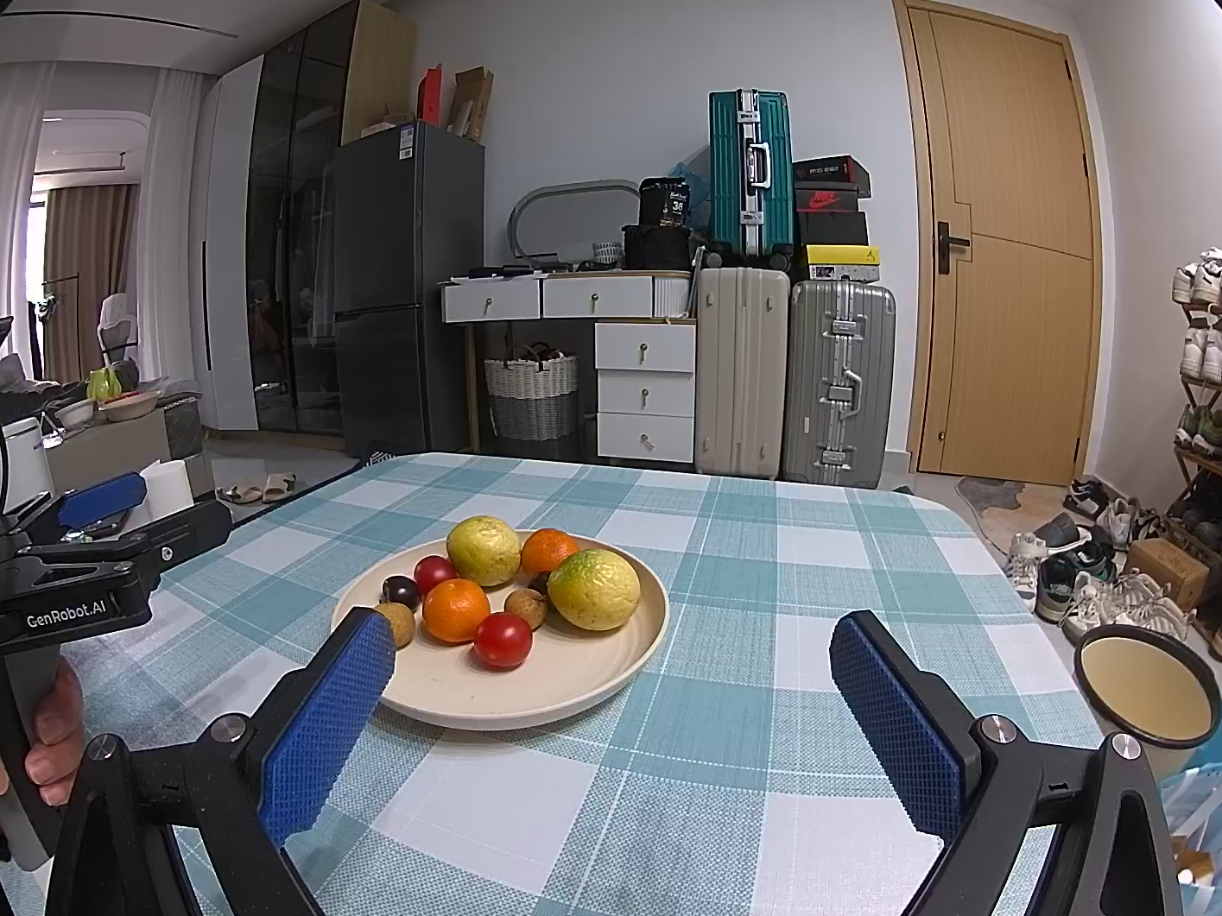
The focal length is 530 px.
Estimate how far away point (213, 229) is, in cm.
226.2
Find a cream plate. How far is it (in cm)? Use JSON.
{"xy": [571, 669], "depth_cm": 27.3}
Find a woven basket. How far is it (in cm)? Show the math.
Location: (533, 392)
Endpoints: (490, 396), (576, 389)
Span in the image = sqrt((576 - 490)**2 + (396 - 389)**2) = 86 px
Physical span ~ 32.7 cm
Depth = focal length * physical span / span in the image = 530 * 32.7 / 86 = 201.5 cm
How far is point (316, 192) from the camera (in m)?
2.043
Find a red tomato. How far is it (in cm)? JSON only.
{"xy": [503, 637], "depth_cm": 26.5}
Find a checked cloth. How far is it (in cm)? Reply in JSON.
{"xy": [710, 829], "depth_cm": 17.4}
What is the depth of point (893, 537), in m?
0.429
